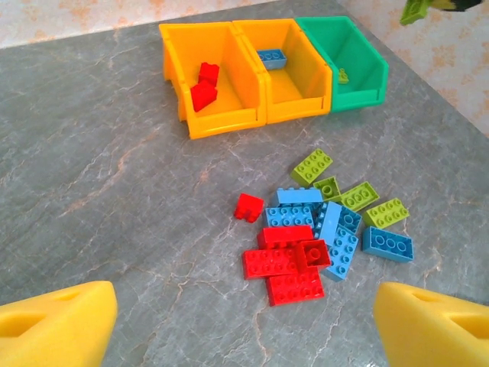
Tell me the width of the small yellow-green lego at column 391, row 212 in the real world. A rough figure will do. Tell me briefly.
About 3 centimeters, judging by the image.

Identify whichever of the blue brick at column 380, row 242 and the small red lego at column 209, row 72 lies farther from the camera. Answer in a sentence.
The farther one is the small red lego.

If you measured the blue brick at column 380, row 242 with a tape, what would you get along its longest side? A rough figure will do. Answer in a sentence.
My estimate is 7 centimeters.

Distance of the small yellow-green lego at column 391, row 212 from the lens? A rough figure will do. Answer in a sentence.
Its depth is about 44 centimeters.

